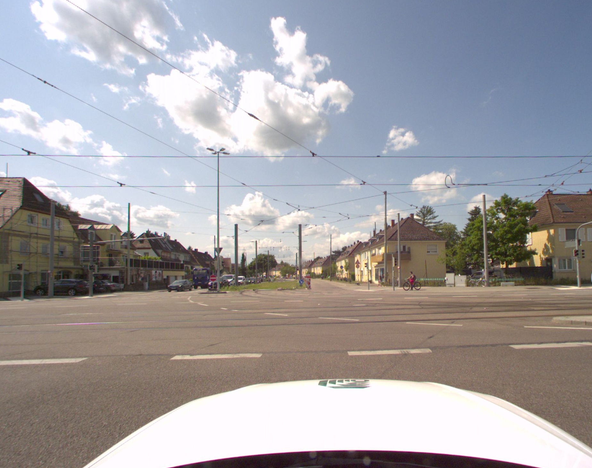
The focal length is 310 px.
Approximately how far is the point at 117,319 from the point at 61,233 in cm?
3580

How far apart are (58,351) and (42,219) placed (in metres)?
40.0

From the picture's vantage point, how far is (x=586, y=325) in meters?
6.35

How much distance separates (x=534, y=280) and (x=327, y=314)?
87.1ft

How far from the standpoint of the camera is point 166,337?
25.2ft

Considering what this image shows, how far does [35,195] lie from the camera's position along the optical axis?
39721mm

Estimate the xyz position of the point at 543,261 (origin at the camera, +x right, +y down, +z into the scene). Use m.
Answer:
(25.68, 2.76, 28.87)

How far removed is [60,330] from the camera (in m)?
9.86

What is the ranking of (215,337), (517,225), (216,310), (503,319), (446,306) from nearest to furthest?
(215,337) < (503,319) < (446,306) < (216,310) < (517,225)

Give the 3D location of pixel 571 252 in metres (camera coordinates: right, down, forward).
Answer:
(27.26, 1.73, 27.14)

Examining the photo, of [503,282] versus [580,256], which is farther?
[503,282]

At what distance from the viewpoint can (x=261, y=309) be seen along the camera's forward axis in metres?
13.4

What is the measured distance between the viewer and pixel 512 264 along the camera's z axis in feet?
91.5

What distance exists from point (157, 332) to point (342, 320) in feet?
16.7

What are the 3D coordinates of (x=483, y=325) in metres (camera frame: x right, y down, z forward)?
(4.79, 2.29, 7.17)

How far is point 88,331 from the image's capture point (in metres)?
9.38

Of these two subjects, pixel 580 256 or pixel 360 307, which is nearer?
pixel 360 307

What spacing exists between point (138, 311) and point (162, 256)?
5773 cm

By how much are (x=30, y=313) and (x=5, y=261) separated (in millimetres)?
24689

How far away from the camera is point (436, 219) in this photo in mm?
69886

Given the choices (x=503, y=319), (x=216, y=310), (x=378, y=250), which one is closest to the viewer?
(x=503, y=319)

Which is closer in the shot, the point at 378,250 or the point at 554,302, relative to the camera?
the point at 554,302

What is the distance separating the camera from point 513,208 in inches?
1099
